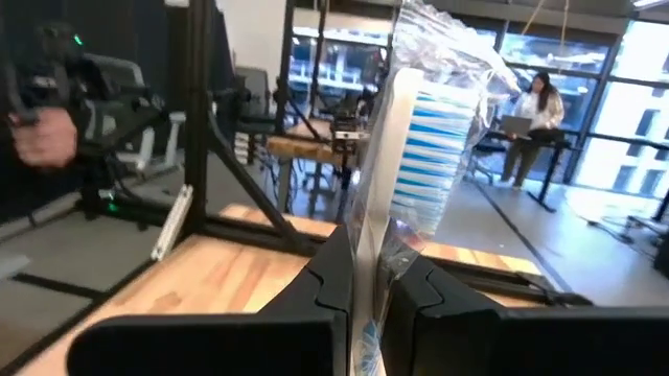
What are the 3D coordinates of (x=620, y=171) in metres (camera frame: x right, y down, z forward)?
(3.345, -0.163, 3.919)

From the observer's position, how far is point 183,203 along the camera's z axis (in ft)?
2.18

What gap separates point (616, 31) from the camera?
11.580 ft

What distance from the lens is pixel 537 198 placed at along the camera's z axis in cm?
378.7

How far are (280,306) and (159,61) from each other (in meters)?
3.56

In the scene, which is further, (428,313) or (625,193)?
(625,193)

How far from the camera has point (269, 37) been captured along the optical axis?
3.53m

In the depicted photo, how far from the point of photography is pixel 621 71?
11.965ft

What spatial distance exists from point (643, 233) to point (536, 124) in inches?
55.34

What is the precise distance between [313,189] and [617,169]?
3654mm

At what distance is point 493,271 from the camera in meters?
0.69

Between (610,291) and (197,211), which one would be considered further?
(610,291)

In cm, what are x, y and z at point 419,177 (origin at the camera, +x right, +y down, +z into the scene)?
(2.1, -0.2, 8.1)

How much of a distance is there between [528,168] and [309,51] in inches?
106.91

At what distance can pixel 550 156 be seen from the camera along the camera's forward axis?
3.85 meters

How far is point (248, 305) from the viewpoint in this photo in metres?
0.53

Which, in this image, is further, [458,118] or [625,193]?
[625,193]
